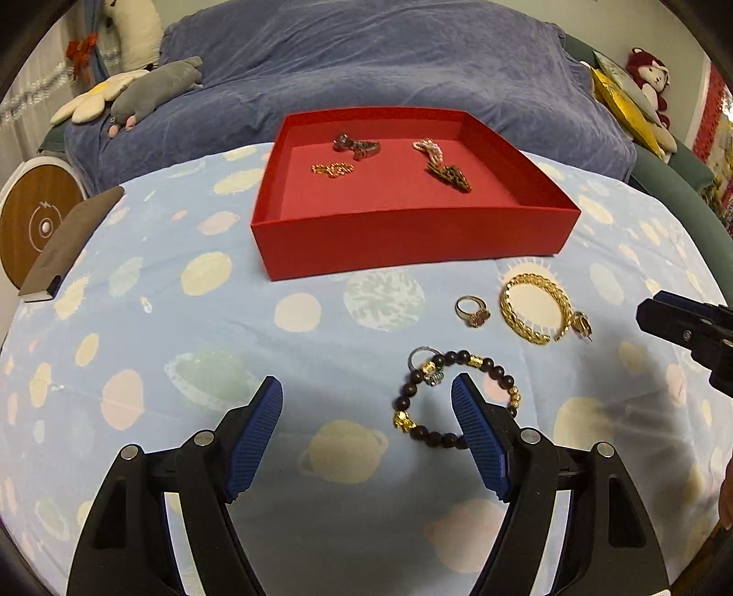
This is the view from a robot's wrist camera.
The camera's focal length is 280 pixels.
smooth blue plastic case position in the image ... smooth blue plastic case not found
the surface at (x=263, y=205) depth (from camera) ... 17 centimetres
